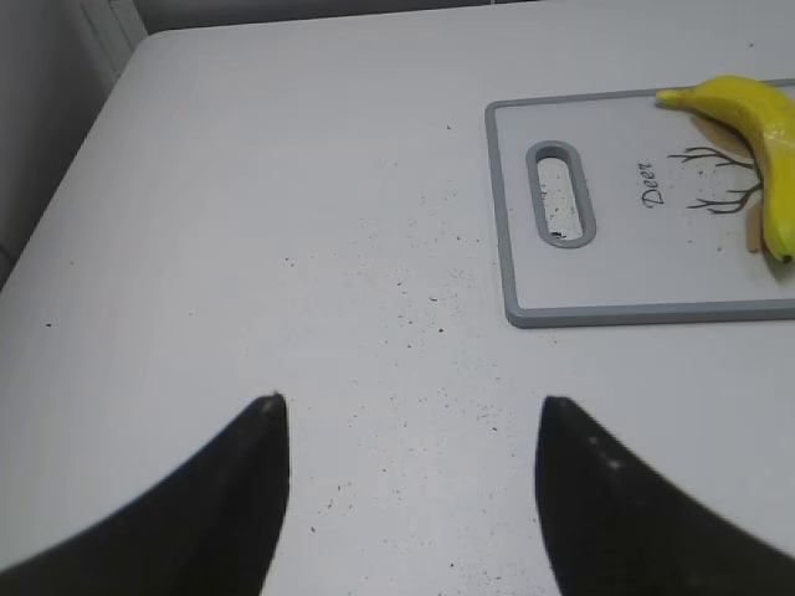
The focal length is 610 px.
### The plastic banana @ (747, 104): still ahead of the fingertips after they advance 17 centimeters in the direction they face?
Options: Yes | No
Yes

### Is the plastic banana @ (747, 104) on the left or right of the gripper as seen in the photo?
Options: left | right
right

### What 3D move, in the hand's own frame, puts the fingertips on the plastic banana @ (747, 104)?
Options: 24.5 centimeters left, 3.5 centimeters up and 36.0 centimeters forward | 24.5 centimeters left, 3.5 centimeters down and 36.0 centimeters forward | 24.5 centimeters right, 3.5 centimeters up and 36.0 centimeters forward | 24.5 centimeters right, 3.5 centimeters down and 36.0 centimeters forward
24.5 centimeters right, 3.5 centimeters up and 36.0 centimeters forward

